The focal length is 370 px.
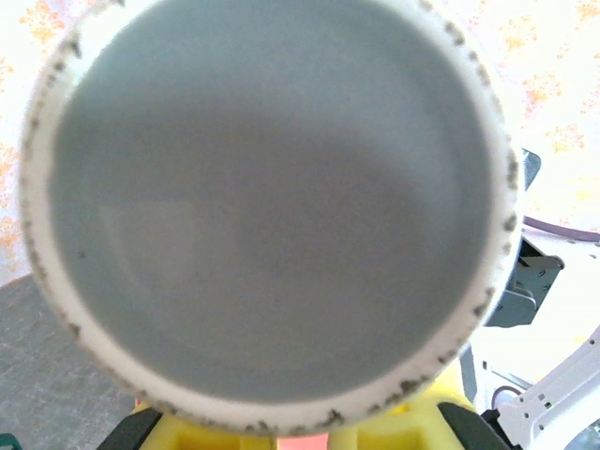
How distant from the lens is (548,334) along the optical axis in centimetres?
73.6

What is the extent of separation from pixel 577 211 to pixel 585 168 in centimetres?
10.7

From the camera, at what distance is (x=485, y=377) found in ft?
2.477

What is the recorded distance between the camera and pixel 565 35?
26.56 inches

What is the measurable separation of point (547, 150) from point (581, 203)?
0.565ft

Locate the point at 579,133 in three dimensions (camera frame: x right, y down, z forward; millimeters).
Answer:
(594, -193, 763)

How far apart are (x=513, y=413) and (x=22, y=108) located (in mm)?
775

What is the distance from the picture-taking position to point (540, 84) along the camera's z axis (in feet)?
2.348

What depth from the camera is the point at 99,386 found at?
1.683 ft

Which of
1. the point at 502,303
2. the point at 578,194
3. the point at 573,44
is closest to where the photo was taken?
the point at 502,303

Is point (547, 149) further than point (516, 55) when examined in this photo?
Yes

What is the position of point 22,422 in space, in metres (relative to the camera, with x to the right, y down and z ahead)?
(-0.335, 0.241, 0.448)

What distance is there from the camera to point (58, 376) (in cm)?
50.8

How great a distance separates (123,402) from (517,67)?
87.8cm

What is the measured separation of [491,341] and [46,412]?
2.615ft

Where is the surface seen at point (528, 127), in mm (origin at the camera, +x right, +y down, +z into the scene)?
(481, -202, 755)

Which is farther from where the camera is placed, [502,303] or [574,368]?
[574,368]

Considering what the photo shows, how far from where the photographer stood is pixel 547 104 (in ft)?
2.409

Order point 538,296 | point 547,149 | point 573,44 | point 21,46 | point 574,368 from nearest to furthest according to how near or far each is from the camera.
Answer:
point 538,296 → point 574,368 → point 21,46 → point 573,44 → point 547,149

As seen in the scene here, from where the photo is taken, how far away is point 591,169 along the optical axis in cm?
79.8

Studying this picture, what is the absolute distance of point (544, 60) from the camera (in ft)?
2.277

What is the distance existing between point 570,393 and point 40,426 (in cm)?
62.6

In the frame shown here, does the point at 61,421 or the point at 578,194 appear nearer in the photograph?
the point at 61,421
